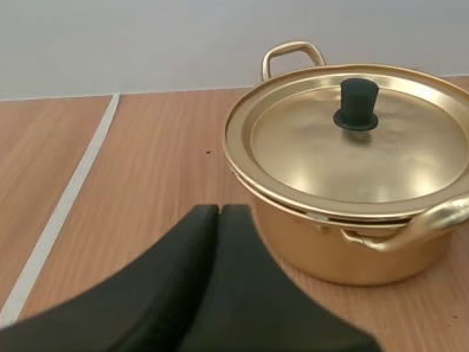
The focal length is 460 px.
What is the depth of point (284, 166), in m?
0.265
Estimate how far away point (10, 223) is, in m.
0.333
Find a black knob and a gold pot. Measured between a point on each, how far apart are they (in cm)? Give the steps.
Black knob: pixel (357, 104), depth ≈ 27.3 cm
Gold pot: pixel (370, 183), depth ≈ 24.4 cm
Offset across the image ≈ 4.2 cm
Depth offset = 27.3 − 24.4 = 2.9 cm
Total distance = √(offset across the image² + depth offset²) = √(4.2² + 2.9²) = 5.1 cm
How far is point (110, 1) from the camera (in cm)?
45.0
